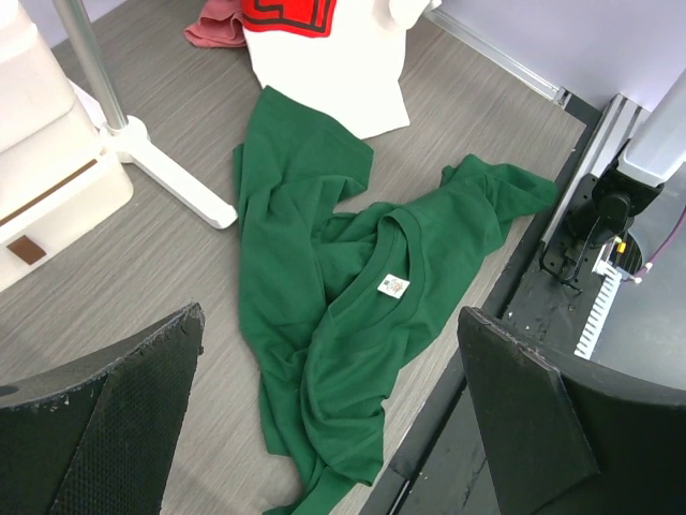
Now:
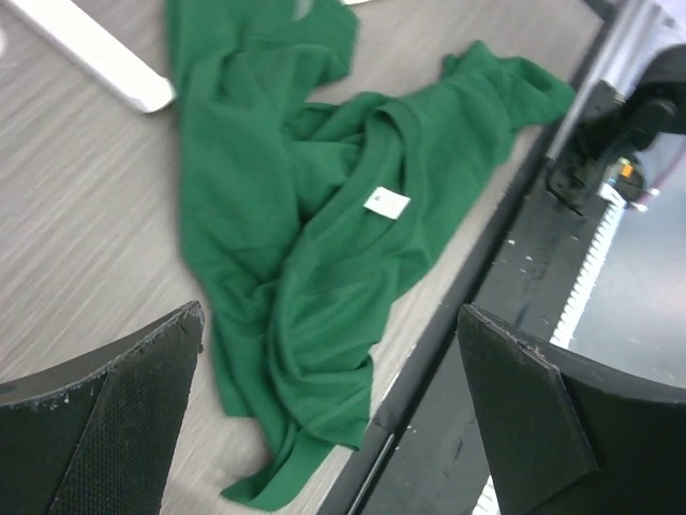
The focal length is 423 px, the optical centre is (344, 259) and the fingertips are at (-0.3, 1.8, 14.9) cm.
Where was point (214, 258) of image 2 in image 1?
[263, 331]
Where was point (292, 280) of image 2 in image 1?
[317, 347]
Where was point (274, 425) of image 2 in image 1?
[305, 462]
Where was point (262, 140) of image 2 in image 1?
[296, 245]
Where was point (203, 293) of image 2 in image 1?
[254, 358]
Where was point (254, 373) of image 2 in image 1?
[291, 420]
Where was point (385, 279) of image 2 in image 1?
[394, 346]
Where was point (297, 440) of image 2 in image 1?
[322, 475]
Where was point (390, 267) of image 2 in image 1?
[399, 336]
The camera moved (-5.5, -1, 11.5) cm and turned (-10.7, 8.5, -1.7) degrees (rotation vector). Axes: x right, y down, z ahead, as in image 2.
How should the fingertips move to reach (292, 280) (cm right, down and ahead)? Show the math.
Same point in image 1: (317, 347)
Lens distortion: small
Corrected for the turn = (317, 347) rotated by (10.7, -8.5, 1.7) degrees = (253, 266)
Parallax in x = 253 − 292 = -39 px
Pixels from centre = 253 − 344 = -91 px
Depth = (focal length × move right − pixels from centre × move ahead) / parallax = (423 × (-5.5) − (-91) × 11.5) / (-39) = (-2326.5 − (-1046.5)) / (-39) = -1280 / (-39) = 32.8 cm
Right of the camera = (x − centre x) × depth / focal length = (292 − 344) × 32.8 / 423 = -4.0 cm
Down from the camera = (y − centre y) × depth / focal length = (280 − 259) × 32.8 / 423 = 1.6 cm
Offset = (right, down, depth) − fingertips = (-4.0, 1.6, 32.8) − (-0.3, 1.8, 14.9) = (-3.7, -0.2, 17.9) cm
Between the fingers? no
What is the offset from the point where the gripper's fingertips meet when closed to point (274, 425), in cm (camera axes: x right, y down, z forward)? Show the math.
Same point in image 1: (305, 462)
Lens distortion: small
Corrected for the turn = (305, 462) rotated by (10.7, -8.5, 1.7) degrees = (240, 373)
Parallax in y = 373 − 425 = -52 px
Pixels from centre = 373 − 259 = 114 px
Depth = (focal length × move down − pixels from centre × move ahead) / parallax = (423 × (-1) − 114 × 11.5) / (-52) = (-423 − 1311) / (-52) = -1734 / (-52) = 33.3 cm
Right of the camera = (x − centre x) × depth / focal length = (274 − 344) × 33.3 / 423 = -5.5 cm
Down from the camera = (y − centre y) × depth / focal length = (425 − 259) × 33.3 / 423 = 13.1 cm
Offset = (right, down, depth) − fingertips = (-5.5, 13.1, 33.3) − (-0.3, 1.8, 14.9) = (-5.2, 11.3, 18.4) cm
Between the fingers? no
